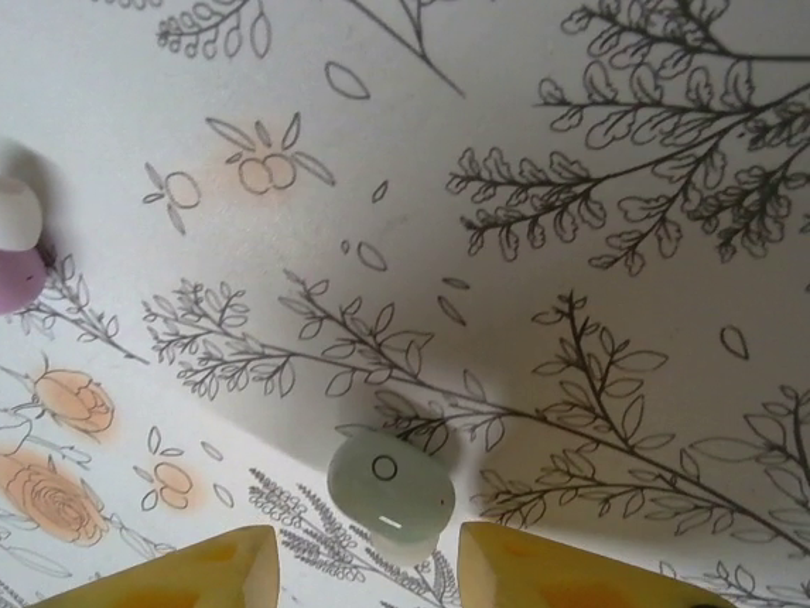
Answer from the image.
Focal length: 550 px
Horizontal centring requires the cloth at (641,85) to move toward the left.
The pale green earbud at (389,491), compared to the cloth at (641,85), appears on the left side in the image.
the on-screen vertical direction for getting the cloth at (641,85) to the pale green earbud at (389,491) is down
